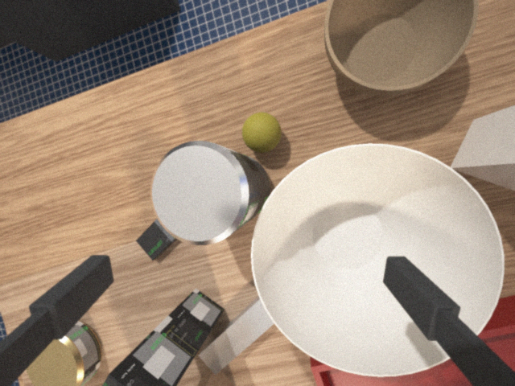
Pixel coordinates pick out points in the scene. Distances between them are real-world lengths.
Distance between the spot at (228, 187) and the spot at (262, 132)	89 millimeters
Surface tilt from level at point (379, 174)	60°
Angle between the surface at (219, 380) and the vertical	0°
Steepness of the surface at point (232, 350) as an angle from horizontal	0°
